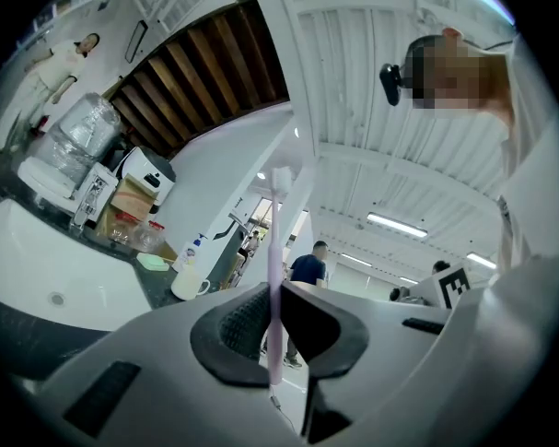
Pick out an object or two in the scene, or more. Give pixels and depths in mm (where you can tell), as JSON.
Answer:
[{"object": "pale pink toothbrush", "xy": [273, 271]}, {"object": "cup", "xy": [188, 282], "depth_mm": 374}]

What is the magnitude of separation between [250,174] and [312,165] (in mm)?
1260

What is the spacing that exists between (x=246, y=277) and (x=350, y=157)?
207.0cm

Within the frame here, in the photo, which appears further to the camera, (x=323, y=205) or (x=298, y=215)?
(x=323, y=205)

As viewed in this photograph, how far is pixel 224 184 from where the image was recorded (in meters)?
1.141

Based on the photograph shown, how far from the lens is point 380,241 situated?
3519 millimetres

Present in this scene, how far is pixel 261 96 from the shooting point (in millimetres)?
1353

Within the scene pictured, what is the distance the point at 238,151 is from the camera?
52.22 inches

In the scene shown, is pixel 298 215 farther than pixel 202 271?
Yes

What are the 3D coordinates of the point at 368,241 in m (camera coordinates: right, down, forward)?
(2.796, 0.591, 3.929)

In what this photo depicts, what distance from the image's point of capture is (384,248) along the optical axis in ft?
12.285

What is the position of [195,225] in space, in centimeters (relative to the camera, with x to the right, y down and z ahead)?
(-67.9, 1.8, 102.2)

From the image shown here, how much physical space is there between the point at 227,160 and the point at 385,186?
241.6cm

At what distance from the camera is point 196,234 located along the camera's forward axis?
976 millimetres

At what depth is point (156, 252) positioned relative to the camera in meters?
0.920

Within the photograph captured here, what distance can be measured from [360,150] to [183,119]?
2482 mm

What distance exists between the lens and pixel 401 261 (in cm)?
382.6

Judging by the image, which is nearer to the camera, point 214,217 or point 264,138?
point 214,217
